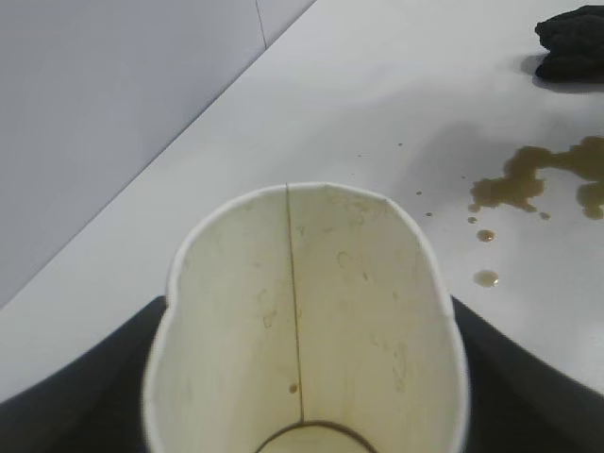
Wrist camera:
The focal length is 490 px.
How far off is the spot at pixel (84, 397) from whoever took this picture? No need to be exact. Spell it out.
eight centimetres

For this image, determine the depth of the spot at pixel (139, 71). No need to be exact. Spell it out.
thirty-eight centimetres

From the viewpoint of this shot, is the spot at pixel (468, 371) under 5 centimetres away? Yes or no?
no

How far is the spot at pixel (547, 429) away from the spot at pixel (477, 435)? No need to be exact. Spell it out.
three centimetres

